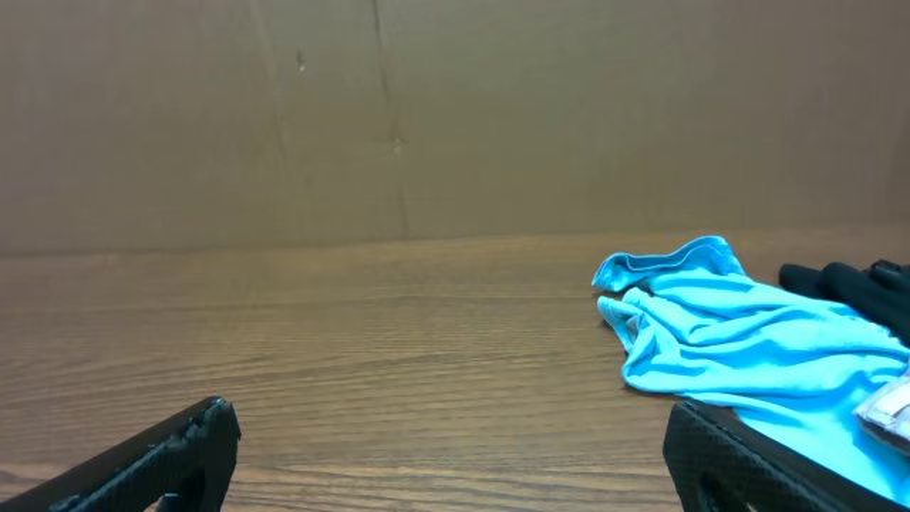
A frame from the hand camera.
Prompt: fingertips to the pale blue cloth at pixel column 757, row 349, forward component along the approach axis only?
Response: Projected onto the approach axis, the distance from the fingertips to the pale blue cloth at pixel column 757, row 349 comes to 22cm.

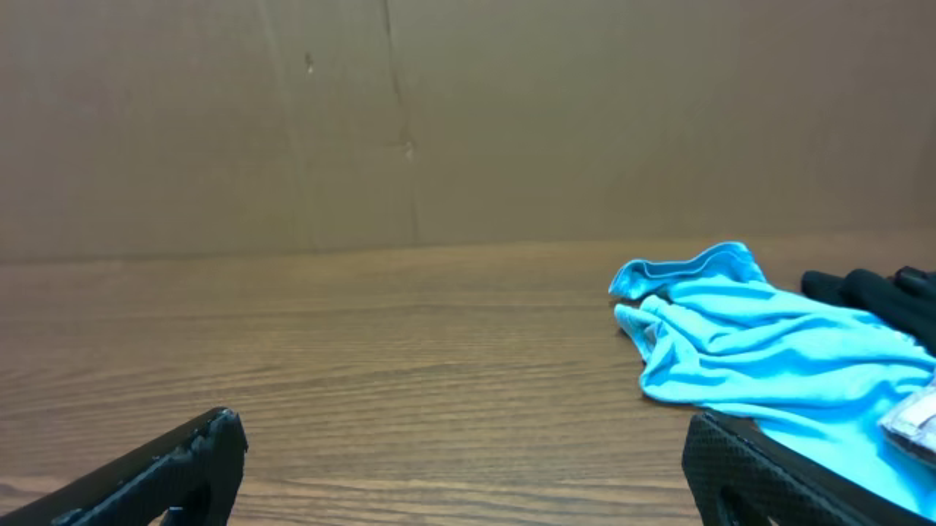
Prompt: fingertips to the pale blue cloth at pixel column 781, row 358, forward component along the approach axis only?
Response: Projected onto the approach axis, the distance from the fingertips to the pale blue cloth at pixel column 781, row 358 comes to 22cm.

